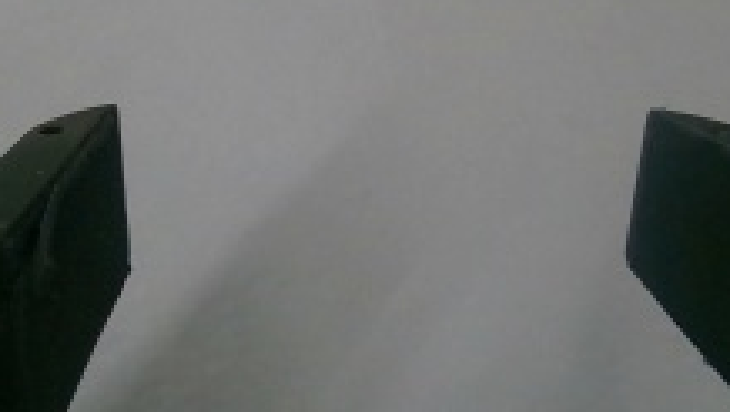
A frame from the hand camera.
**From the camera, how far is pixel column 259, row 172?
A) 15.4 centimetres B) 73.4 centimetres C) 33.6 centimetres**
A

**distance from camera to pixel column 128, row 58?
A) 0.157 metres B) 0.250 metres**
A

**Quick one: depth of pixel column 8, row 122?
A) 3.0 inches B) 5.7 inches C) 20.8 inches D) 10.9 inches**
B

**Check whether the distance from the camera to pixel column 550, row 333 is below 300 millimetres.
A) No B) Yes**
B

